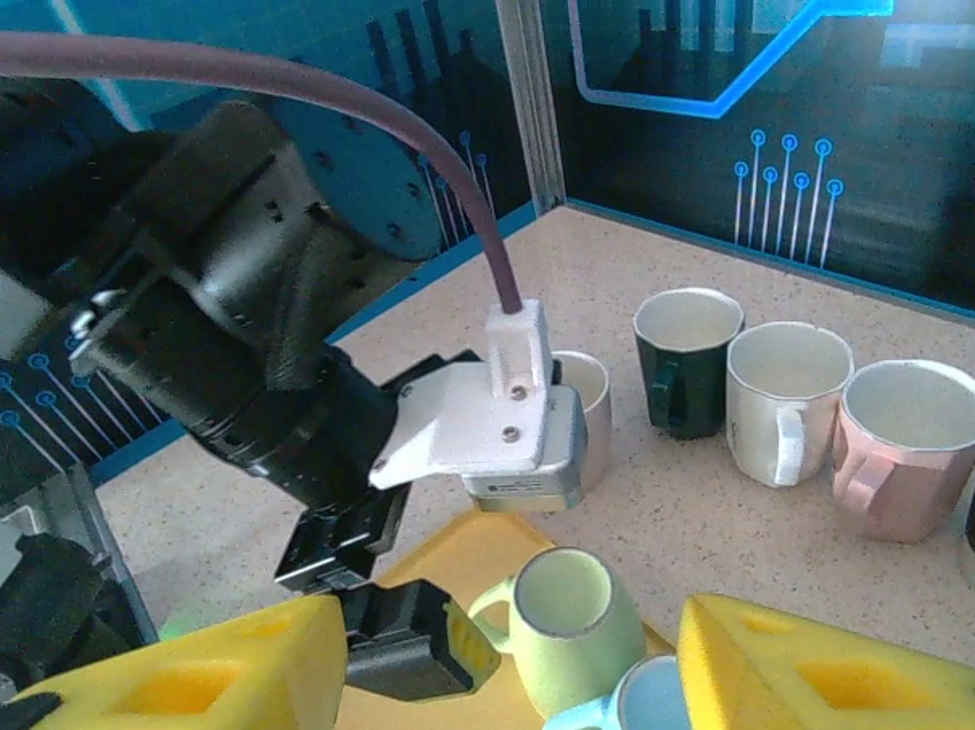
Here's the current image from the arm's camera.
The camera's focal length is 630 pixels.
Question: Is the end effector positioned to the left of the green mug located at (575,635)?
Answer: yes

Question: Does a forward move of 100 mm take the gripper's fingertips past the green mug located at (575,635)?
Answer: no

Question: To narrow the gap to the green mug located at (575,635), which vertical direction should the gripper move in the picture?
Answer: down

